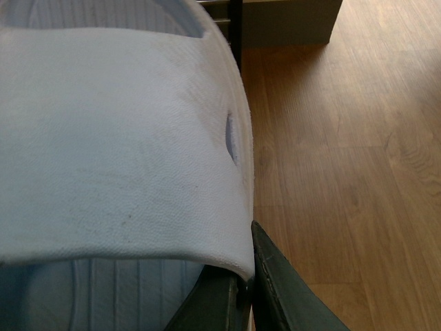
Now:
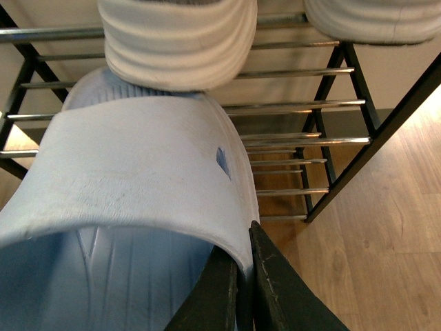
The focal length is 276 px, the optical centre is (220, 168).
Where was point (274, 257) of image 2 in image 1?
on the gripper
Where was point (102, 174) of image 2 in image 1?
moved
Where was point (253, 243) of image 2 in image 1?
on the gripper
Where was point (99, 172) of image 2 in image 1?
moved
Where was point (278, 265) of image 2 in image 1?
on the gripper
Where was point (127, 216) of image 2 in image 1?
moved
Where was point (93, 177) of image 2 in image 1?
moved
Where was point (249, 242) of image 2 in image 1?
on the gripper
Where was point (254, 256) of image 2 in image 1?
on the gripper
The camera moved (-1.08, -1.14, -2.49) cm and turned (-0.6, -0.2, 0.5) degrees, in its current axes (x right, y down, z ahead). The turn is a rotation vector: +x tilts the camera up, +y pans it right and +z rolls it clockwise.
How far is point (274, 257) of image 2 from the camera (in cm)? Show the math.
Match in image 1: it moves with the camera, so can't triangulate
Depth: about 7.6 cm
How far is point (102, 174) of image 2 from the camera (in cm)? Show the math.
Match in image 1: it moved, so can't triangulate
Depth: about 7.5 cm
